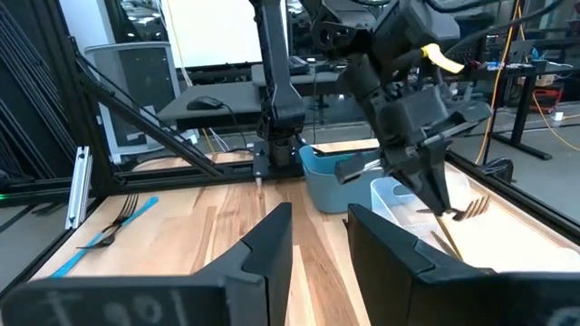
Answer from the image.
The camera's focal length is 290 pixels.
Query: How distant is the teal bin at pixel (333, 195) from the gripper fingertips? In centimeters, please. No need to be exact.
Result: I'd put it at 37 cm.
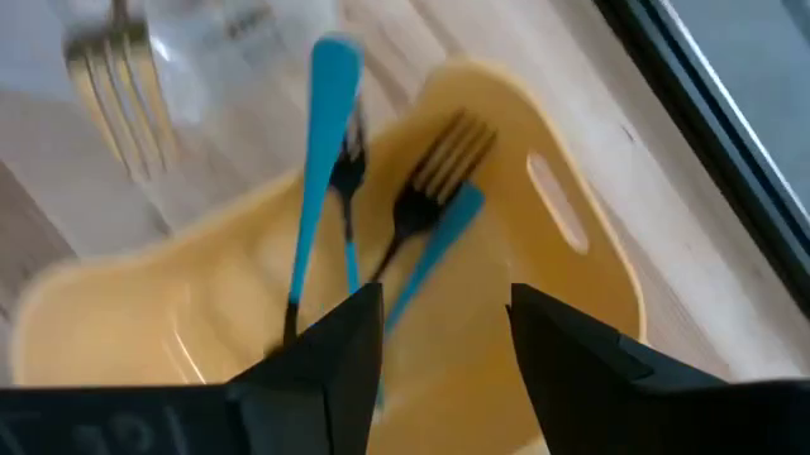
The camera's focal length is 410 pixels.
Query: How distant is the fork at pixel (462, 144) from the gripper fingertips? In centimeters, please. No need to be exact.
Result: I'd put it at 10 cm.
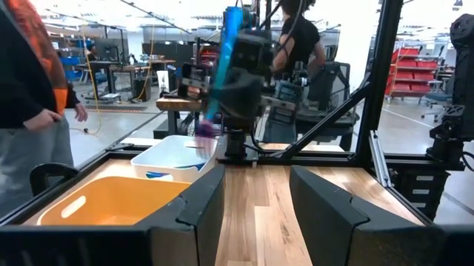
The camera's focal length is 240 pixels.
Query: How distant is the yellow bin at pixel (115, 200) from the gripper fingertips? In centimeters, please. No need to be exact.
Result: I'd put it at 41 cm.
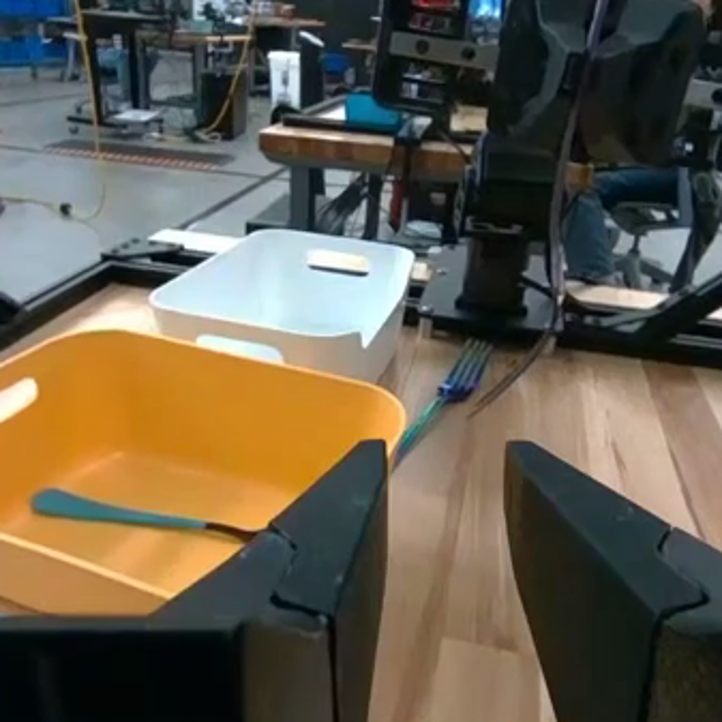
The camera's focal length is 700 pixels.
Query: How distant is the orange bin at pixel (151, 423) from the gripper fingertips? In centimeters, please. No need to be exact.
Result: I'd put it at 33 cm.
